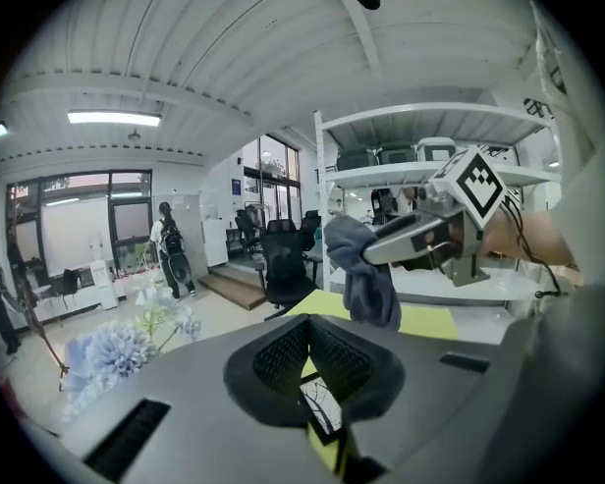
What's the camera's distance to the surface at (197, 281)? 8.9 feet
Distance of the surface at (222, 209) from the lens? 11.7 feet
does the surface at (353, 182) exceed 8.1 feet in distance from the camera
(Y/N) N
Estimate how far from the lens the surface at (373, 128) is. 3.3 feet
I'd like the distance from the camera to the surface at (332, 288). 3.9 feet
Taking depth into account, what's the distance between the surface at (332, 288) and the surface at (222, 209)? 11.7 feet
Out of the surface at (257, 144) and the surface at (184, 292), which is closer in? The surface at (184, 292)
